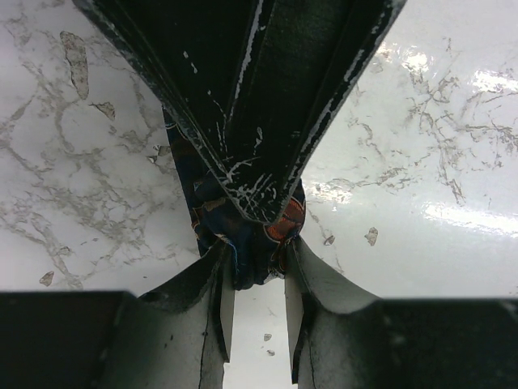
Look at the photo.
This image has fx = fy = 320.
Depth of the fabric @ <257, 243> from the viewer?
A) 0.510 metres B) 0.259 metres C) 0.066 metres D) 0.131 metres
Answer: D) 0.131 metres
